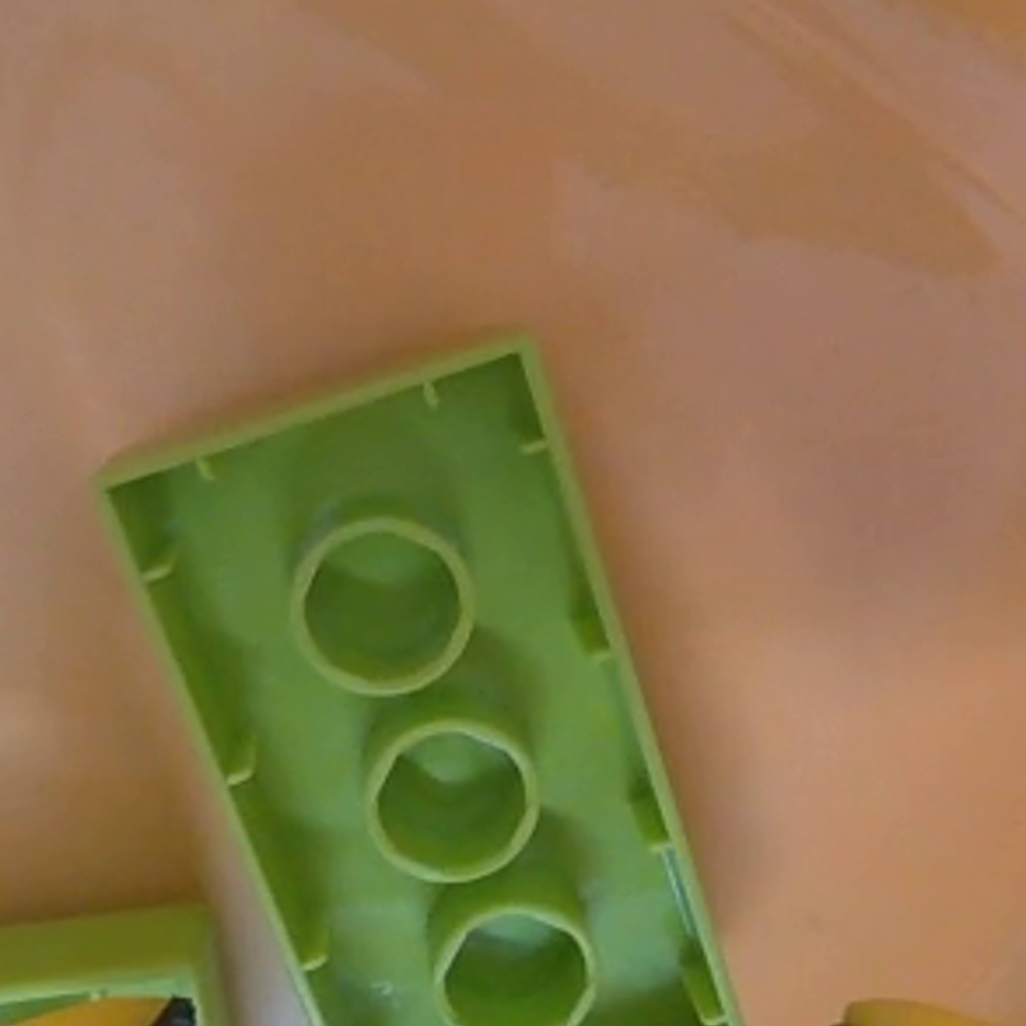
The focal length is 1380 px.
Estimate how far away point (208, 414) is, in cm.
10.5
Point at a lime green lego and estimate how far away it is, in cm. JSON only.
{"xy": [372, 586], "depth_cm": 10.0}
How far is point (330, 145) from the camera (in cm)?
10.0
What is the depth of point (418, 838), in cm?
10.3
